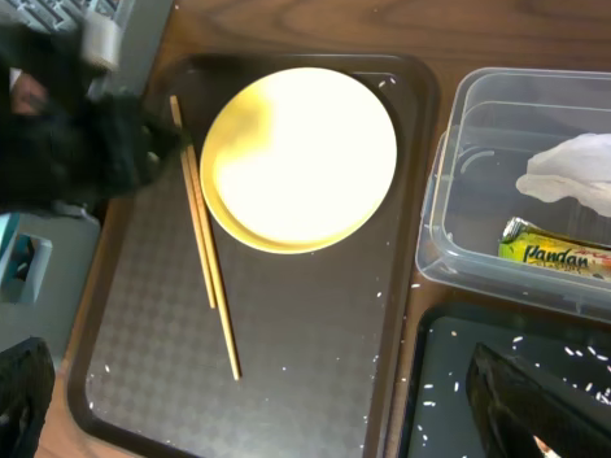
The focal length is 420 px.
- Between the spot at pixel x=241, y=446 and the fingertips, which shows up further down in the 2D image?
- The spot at pixel x=241, y=446.
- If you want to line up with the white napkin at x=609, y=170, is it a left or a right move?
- Right.
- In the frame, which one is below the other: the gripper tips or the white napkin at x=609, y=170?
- The gripper tips.
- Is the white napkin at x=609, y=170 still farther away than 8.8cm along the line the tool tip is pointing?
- Yes.
